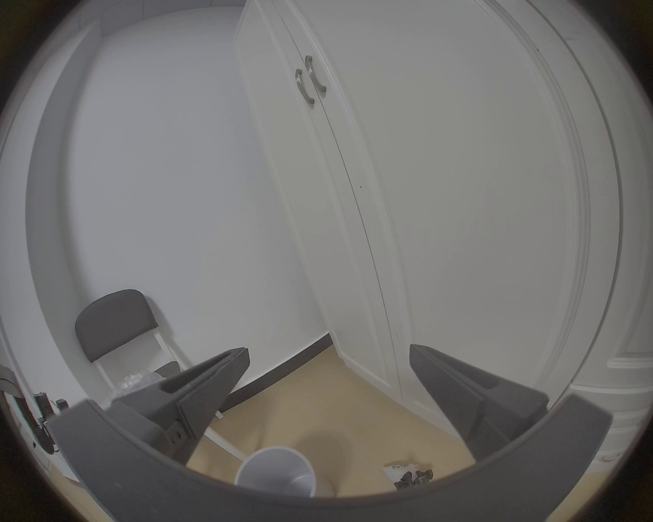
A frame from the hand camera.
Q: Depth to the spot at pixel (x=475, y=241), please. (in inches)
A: The range from the camera to the spot at pixel (x=475, y=241) is 7.5 in.
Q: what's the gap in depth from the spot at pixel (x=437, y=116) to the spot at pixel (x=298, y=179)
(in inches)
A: Seen from the camera, the spot at pixel (x=298, y=179) lies further off than the spot at pixel (x=437, y=116) by about 12.7 in.
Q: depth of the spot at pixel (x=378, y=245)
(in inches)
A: From the look of it, the spot at pixel (x=378, y=245) is 13.3 in from the camera.
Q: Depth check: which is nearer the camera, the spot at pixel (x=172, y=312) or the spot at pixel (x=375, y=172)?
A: From the camera's viewpoint, the closer of the spot at pixel (x=172, y=312) and the spot at pixel (x=375, y=172) is the spot at pixel (x=375, y=172).
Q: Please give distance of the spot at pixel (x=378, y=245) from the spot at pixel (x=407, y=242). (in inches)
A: distance from the spot at pixel (x=378, y=245) to the spot at pixel (x=407, y=242) is roughly 2.5 in
